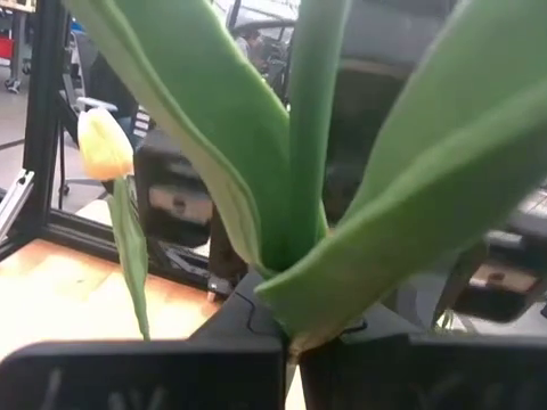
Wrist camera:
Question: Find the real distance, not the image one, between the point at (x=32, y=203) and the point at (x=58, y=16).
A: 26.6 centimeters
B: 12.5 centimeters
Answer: A

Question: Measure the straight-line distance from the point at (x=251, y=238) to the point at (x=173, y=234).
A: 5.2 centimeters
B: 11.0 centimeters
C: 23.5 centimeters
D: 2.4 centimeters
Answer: B

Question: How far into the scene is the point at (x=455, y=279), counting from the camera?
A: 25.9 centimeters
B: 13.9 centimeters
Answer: B

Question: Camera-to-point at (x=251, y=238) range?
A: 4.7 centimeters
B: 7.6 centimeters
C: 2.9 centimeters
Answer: B

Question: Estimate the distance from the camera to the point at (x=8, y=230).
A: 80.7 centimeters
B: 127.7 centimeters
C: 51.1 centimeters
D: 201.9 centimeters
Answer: C

